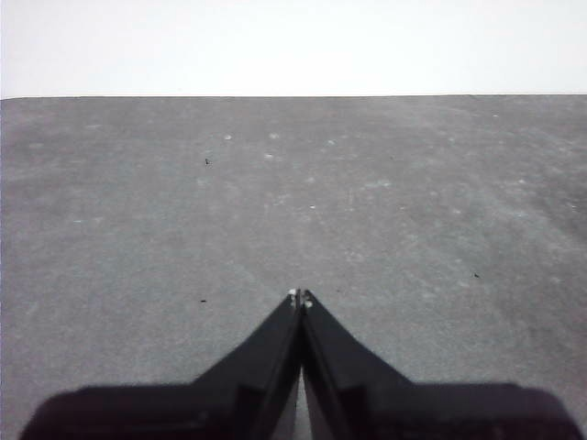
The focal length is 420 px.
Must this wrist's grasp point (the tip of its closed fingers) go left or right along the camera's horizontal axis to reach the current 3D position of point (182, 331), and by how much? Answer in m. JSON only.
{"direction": "left", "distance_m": 0.079}

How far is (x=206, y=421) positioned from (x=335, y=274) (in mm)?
292

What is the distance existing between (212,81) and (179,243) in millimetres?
457

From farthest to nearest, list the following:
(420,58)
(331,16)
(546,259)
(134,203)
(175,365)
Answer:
(420,58) → (331,16) → (134,203) → (546,259) → (175,365)

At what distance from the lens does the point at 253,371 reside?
0.083m

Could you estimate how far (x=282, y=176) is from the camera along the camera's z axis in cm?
49.0

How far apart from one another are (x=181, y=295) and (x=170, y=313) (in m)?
0.019

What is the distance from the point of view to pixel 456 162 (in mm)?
552

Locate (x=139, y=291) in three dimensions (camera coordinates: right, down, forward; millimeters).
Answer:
(-120, 53, 313)

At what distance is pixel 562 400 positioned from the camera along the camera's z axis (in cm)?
25.0

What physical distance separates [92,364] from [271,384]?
0.724 ft

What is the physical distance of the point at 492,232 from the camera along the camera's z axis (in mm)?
408

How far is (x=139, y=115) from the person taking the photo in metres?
0.644

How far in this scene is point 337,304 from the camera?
31.0cm

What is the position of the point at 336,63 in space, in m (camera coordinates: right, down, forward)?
(0.066, -0.286, 0.761)

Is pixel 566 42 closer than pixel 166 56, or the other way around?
pixel 166 56

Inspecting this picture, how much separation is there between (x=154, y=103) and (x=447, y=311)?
58.5 centimetres

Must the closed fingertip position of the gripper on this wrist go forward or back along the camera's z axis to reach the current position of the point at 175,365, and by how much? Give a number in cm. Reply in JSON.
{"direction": "forward", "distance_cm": 12.6}

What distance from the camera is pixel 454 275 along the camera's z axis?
348 millimetres

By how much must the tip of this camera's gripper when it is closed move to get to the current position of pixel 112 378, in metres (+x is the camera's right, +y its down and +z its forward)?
(-0.112, 0.067, 0.116)

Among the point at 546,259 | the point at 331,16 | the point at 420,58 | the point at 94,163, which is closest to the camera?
the point at 546,259

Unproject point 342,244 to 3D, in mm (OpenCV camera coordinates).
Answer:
(39, 22, 378)

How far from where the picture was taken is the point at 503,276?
35.0 centimetres

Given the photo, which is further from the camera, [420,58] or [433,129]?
[420,58]

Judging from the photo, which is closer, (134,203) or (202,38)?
(134,203)

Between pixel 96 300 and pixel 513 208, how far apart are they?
41.2 cm

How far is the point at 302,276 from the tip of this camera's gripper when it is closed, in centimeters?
20.4
